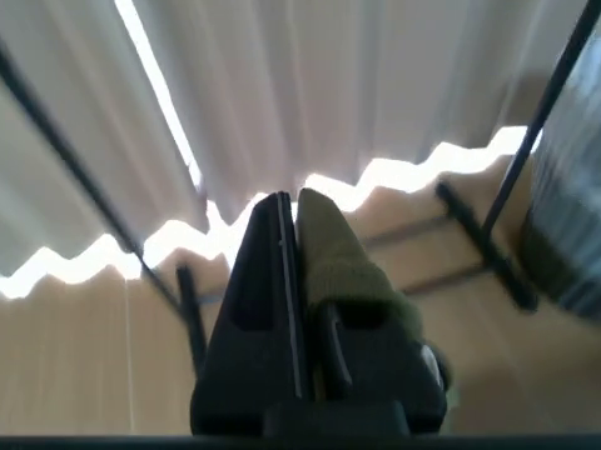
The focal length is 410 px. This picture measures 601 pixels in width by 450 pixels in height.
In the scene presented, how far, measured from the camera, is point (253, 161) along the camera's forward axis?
97.3 cm

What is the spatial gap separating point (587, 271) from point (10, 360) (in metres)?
1.28

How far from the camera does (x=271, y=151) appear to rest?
3.140ft

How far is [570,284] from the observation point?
840 mm

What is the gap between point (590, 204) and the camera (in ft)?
2.32

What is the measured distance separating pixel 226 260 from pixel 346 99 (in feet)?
1.67

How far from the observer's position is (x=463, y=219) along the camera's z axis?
1039mm

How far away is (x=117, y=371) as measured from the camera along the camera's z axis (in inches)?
35.92

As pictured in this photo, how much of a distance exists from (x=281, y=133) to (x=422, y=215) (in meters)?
0.44

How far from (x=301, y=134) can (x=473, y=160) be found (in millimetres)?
513

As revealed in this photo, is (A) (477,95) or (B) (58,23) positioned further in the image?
(A) (477,95)

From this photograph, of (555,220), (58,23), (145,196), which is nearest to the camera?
(58,23)

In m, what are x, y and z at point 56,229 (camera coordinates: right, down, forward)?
(-0.618, 0.011, 0.969)

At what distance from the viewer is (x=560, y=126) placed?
732 mm

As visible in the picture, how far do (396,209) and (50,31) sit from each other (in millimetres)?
866

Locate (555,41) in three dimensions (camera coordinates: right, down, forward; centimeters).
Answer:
(56.5, -41.0, 96.0)

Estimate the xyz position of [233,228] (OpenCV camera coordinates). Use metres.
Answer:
(-0.190, 0.009, 1.116)

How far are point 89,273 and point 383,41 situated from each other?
0.93m

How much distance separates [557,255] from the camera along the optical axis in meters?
0.83

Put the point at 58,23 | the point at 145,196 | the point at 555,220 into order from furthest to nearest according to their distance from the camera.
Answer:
the point at 145,196 > the point at 555,220 > the point at 58,23

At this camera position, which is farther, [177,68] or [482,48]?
[482,48]

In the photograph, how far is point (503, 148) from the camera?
1167 mm

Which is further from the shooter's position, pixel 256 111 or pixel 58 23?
pixel 256 111
